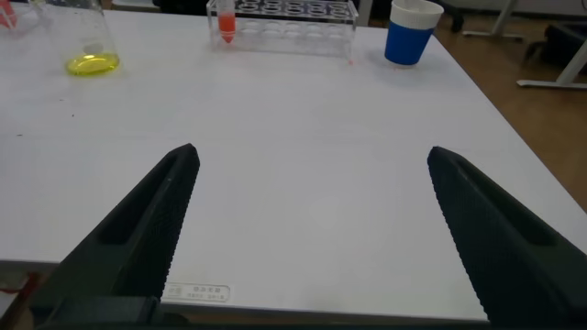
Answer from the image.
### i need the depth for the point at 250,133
Along the camera's viewing axis, the point at 250,133 is 35.5 cm out.

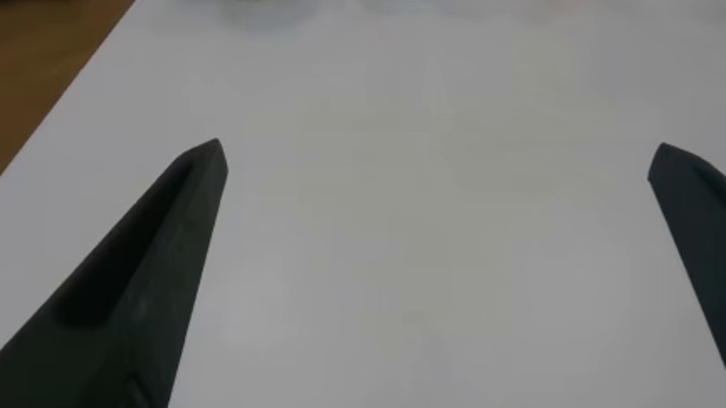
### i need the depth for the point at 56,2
Along the camera's viewing axis, the point at 56,2 is 213.5 cm out.

